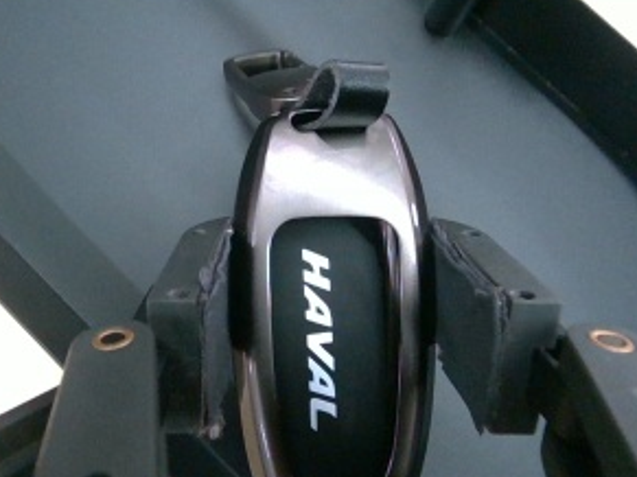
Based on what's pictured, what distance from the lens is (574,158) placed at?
15.3 centimetres

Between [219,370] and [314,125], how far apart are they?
1.94 inches

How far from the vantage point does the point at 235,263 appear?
0.305ft

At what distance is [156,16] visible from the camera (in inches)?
5.70

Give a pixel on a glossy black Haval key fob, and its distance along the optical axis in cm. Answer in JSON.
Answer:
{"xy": [331, 305], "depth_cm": 9.0}

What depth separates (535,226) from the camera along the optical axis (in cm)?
14.9

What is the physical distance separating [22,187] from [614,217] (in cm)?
18.0

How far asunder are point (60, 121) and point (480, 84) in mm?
131

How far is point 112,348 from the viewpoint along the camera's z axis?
0.065 metres

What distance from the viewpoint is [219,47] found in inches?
5.74

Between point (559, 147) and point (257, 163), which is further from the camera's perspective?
point (559, 147)

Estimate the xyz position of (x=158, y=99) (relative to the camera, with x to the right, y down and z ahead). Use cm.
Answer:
(-4.9, -4.3, 14.2)

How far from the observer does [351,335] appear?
0.090m

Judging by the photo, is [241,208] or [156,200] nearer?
[241,208]

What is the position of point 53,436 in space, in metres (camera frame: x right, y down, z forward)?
(-0.029, 0.022, 0.051)

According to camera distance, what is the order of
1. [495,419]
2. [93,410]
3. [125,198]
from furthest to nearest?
[125,198] → [495,419] → [93,410]

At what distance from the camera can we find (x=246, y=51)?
5.76 inches
